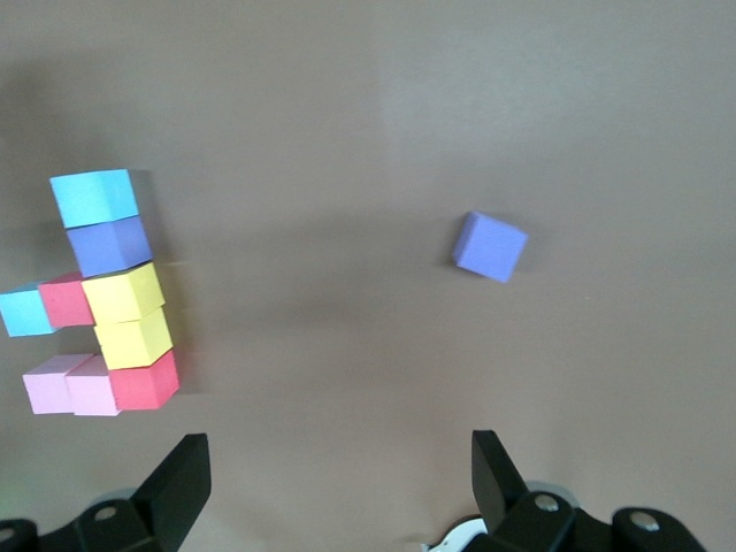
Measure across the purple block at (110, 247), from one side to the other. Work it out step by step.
Actual size ≈ 5.9 cm
Edge pixels: (105, 223), (115, 270)
Size in the image = sqrt((115 - 105)^2 + (270 - 223)^2) = 48 px
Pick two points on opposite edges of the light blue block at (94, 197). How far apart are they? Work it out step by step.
Actual size ≈ 5.7 cm
Edge pixels: (91, 173), (98, 222)
Size in the image = sqrt((98 - 91)^2 + (222 - 173)^2) = 49 px
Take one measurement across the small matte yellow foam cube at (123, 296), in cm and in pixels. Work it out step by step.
Actual size ≈ 6.3 cm
Edge pixels: (117, 272), (130, 320)
Size in the image = sqrt((130 - 117)^2 + (320 - 272)^2) = 50 px
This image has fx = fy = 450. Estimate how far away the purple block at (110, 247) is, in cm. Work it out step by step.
Depth = focal length * actual size / size in the image = 450 * 5.9 / 48 = 55.3 cm
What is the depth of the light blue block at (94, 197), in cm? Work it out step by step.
Depth = focal length * actual size / size in the image = 450 * 5.7 / 49 = 52.3 cm
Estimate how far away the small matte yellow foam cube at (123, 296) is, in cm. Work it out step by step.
Depth = focal length * actual size / size in the image = 450 * 6.3 / 50 = 56.7 cm
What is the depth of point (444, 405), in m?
0.626
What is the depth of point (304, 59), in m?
0.518
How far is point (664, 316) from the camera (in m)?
0.565
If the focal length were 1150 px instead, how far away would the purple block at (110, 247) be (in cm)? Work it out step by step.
Depth = focal length * actual size / size in the image = 1150 * 5.9 / 48 = 141.4 cm
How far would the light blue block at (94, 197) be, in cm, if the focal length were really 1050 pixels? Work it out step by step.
Depth = focal length * actual size / size in the image = 1050 * 5.7 / 49 = 122.1 cm
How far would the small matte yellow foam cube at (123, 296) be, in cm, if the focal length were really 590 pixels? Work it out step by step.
Depth = focal length * actual size / size in the image = 590 * 6.3 / 50 = 74.3 cm
